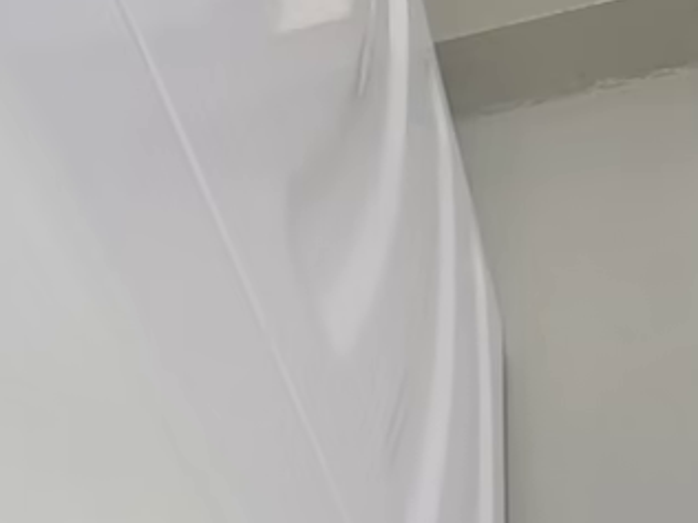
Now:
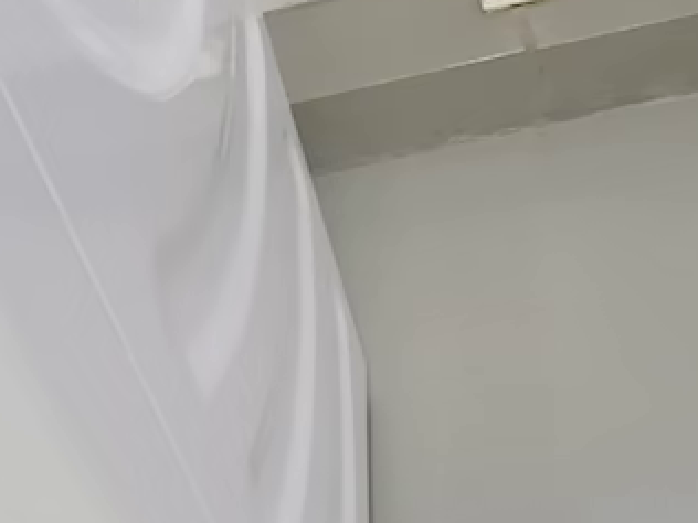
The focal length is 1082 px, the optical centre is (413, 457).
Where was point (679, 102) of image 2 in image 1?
out of view
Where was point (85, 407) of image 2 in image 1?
[195, 364]
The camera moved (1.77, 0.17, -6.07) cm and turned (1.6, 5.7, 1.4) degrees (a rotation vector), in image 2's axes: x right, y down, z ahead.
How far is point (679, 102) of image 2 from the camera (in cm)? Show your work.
Same point in image 1: out of view, so can't triangulate
Estimated depth ≈ 92.3 cm
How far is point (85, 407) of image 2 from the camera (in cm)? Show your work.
Same point in image 1: (195, 364)
Lens distortion: small
Corrected for the turn = (195, 364) rotated by (-1.6, -5.7, -1.4) degrees = (79, 399)
Parallax in y = 399 - 407 = -8 px, too small to triangulate
Estimated depth ≈ 24.9 cm
